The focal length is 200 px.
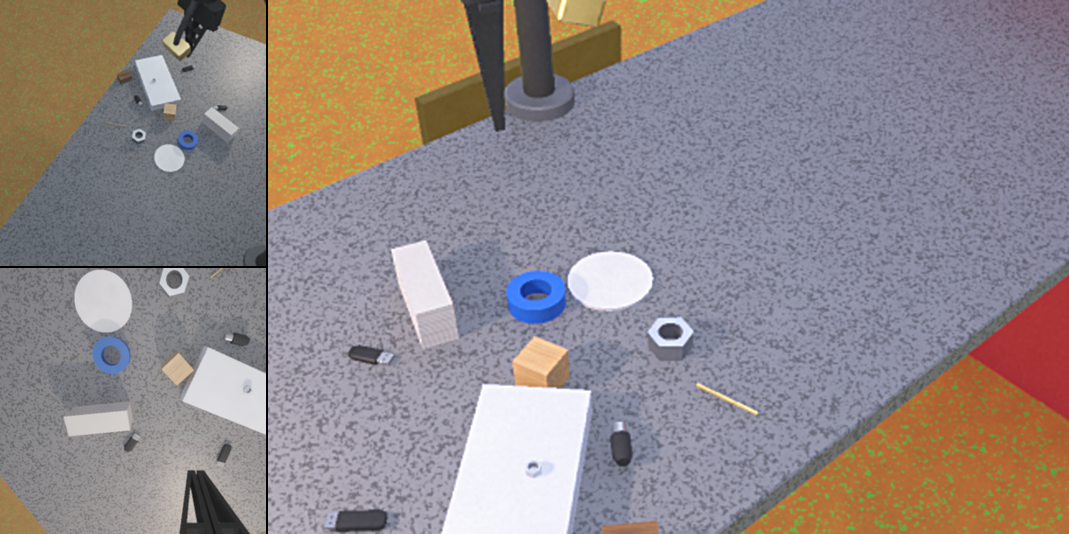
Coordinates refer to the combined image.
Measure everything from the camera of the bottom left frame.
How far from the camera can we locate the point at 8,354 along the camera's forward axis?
370 millimetres

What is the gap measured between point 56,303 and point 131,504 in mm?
419

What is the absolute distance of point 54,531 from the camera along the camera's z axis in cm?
49.5

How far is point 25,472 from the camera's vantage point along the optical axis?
447mm

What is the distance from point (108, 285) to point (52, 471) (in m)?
0.37

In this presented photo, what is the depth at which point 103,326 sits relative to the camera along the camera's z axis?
33.3 cm

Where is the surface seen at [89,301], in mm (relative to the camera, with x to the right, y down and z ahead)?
(-65, -154, 324)

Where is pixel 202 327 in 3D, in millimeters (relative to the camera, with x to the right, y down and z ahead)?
(116, -122, 318)

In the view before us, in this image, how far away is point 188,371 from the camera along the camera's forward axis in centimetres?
30.8

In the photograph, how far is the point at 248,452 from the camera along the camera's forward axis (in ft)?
1.25

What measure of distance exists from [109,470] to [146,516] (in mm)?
149

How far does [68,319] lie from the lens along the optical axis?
1.116 feet

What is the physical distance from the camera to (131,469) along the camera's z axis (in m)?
0.42

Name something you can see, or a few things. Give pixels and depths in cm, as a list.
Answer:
- coaster (103, 300): 32.1 cm
- plug (236, 339): 30.0 cm
- box (229, 399): 32.2 cm
- nut (249, 389): 31.0 cm
- block (176, 368): 30.8 cm
